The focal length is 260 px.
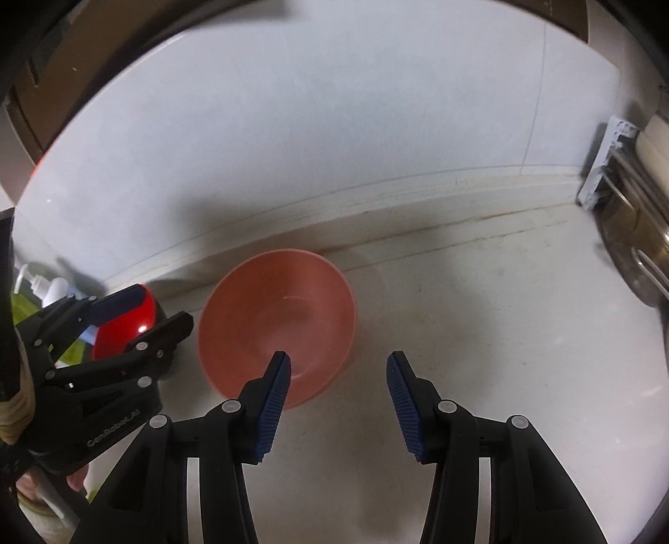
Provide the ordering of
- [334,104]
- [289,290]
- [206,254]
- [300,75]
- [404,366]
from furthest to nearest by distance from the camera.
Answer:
[206,254] > [289,290] > [334,104] > [300,75] > [404,366]

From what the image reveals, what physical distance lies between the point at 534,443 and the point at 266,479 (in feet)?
0.66

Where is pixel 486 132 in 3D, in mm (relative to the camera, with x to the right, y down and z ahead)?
(142, -149, 184)

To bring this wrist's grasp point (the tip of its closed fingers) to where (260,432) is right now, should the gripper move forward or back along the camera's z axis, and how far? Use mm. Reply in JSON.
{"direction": "back", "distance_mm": 64}

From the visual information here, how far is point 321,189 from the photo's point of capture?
22.5 cm

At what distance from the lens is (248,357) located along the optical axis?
0.664 ft

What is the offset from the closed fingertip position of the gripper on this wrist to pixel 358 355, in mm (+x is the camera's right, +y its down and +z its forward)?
(16, 20, 82)

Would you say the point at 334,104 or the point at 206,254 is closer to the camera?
the point at 334,104

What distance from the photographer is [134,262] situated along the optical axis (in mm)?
244

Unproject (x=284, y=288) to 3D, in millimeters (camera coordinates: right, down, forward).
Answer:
(-48, 1, 225)

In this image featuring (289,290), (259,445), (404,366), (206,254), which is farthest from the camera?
(206,254)

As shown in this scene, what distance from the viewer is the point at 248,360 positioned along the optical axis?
202mm

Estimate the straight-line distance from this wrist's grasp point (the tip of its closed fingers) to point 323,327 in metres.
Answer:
0.09

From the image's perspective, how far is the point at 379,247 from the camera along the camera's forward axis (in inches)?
10.41

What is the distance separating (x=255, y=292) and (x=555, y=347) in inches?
11.27

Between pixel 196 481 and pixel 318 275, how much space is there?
0.23 m

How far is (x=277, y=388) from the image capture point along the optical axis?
89mm

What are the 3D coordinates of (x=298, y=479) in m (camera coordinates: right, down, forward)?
(-0.032, 0.152, 0.162)

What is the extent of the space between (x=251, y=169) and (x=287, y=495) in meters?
0.27

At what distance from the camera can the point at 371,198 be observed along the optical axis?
0.23m

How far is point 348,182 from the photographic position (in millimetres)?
224

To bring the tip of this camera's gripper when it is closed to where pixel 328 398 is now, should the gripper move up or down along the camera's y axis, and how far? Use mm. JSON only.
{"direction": "down", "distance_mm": 53}

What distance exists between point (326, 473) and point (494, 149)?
335 millimetres

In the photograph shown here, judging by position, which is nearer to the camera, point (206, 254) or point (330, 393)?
point (330, 393)

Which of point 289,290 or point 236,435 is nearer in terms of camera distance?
point 236,435

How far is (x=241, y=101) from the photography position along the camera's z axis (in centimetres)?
14.0

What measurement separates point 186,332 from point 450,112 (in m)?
0.26
